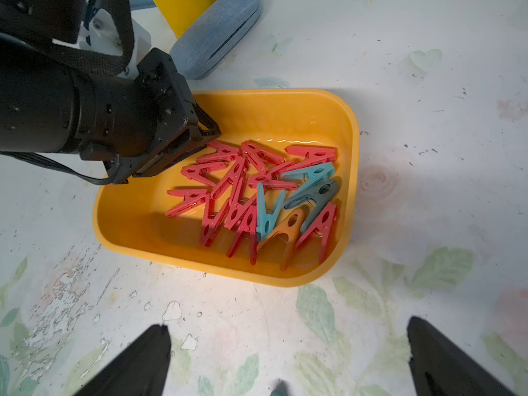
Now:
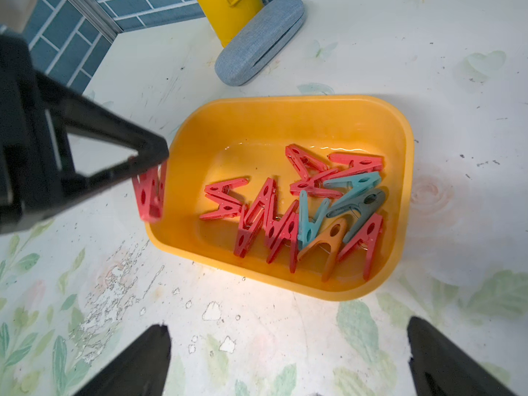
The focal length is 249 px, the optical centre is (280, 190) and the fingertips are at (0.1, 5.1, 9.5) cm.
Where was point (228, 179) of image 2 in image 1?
[186, 175]
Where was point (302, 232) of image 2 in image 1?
[260, 224]
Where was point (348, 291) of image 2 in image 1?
[303, 276]
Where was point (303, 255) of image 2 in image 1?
[262, 247]
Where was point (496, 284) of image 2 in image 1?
[436, 260]
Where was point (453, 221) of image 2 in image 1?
[399, 206]
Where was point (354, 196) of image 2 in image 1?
[310, 186]
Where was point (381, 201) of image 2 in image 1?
[335, 190]
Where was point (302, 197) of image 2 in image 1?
[259, 189]
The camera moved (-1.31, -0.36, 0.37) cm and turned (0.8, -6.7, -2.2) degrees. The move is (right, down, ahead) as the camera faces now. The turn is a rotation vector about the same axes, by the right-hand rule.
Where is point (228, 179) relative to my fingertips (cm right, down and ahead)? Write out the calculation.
Match in image 1: (186, 175)
Lens distortion: small
With the camera's turn undone = (186, 175) rotated by (-0.8, 6.7, 2.2) degrees = (219, 176)
Disparity in x = 219 - 228 = -9 px, too small to triangulate
Depth by eye ≈ 32.1 cm
Right of the camera ≈ -6.8 cm
Down from the camera ≈ -1.3 cm
Offset = (right, down, depth) - fingertips = (-6.8, -1.3, 32.1) - (0.1, 5.1, 9.5) = (-6.9, -6.4, 22.6) cm
Between the fingers? no
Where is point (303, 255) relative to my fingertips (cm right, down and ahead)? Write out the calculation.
Match in image 1: (262, 247)
Lens distortion: small
With the camera's turn undone = (262, 247) rotated by (-0.8, 6.7, 2.2) degrees = (289, 250)
Disparity in x = 289 - 303 = -14 px
Pixels from centre = 289 - 280 = 9 px
Depth = (focal length × move right - pixels from centre × move ahead) / disparity = (249 × (-1.31) - 9 × 0.37) / (-14) = (-326.19 - 3.33) / (-14) = -329.52 / (-14) = 23.5 cm
Right of the camera ≈ 2.2 cm
Down from the camera ≈ 5.8 cm
Offset = (right, down, depth) - fingertips = (2.2, 5.8, 23.5) - (0.1, 5.1, 9.5) = (2.1, 0.7, 14.0) cm
Between the fingers? no
